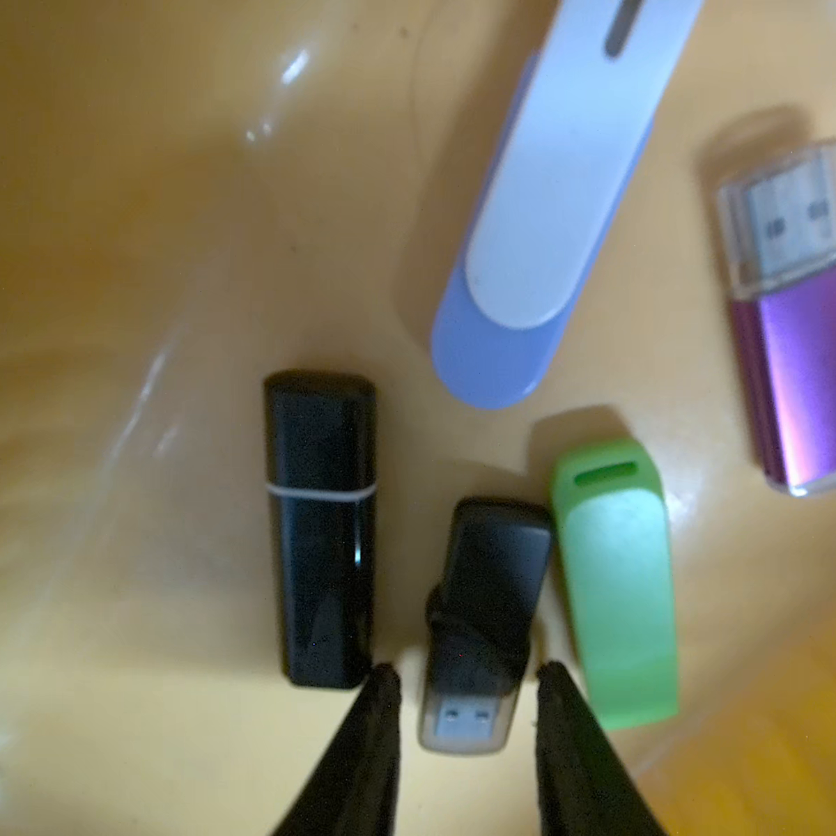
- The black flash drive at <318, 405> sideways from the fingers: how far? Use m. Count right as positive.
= -0.025
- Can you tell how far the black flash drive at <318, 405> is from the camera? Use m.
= 0.073
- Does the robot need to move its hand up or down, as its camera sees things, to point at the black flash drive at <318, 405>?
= up
